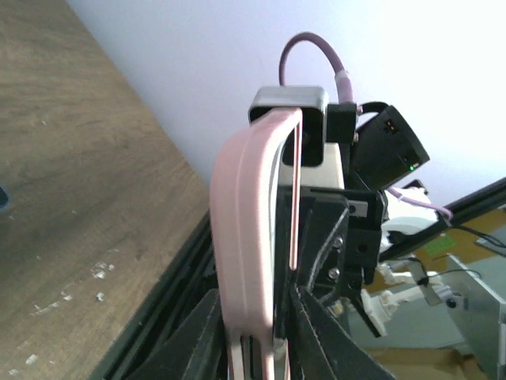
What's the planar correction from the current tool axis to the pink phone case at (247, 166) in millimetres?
2 left and 51 up
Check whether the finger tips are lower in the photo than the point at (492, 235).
yes
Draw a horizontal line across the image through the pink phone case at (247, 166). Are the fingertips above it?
no
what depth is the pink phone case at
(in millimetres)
59
